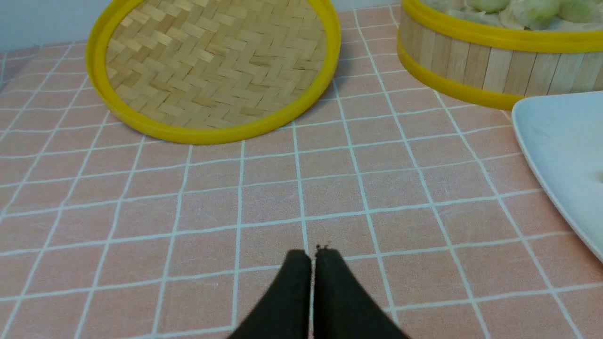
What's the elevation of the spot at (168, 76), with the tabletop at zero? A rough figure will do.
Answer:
0.02 m
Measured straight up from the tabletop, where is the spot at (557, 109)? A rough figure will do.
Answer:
0.02 m
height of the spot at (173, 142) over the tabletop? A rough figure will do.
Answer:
0.00 m
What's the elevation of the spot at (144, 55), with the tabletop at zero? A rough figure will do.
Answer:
0.04 m
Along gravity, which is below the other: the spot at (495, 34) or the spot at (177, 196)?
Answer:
the spot at (177, 196)
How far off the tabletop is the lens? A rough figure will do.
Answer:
0.23 m
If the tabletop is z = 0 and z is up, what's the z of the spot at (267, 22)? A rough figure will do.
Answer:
0.04 m
